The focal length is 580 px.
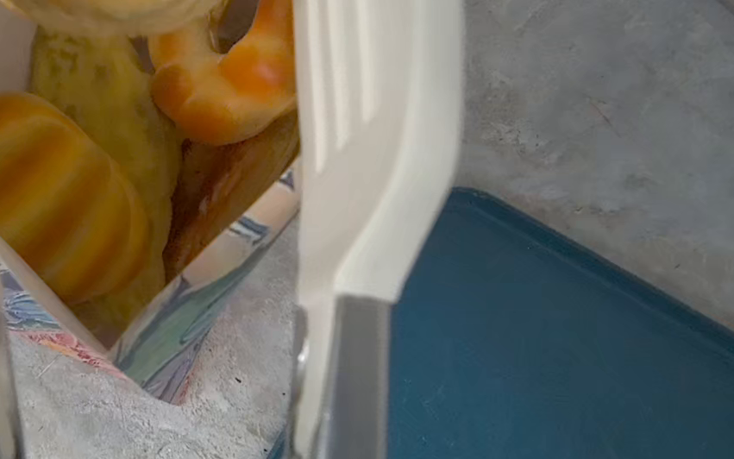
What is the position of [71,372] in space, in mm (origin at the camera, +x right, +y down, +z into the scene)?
(-178, 84, 324)

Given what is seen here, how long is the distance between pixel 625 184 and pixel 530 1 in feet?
0.421

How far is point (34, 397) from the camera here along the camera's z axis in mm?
314

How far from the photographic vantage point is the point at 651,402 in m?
0.399

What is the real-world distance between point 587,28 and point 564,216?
4.96 inches

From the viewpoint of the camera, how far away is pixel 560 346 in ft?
1.294

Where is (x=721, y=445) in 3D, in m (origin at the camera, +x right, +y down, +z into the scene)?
(0.177, 0.109, 0.402)

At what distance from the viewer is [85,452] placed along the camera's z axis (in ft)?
1.035

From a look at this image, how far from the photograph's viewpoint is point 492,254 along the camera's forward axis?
0.400m

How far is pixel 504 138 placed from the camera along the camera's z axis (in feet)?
1.400

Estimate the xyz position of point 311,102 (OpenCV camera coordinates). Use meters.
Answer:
(-0.009, -0.018, 0.090)

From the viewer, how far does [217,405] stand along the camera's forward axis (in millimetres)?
341

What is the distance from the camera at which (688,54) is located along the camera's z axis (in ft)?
1.543

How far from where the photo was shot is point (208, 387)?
34.2cm

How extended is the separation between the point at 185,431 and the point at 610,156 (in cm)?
30.9
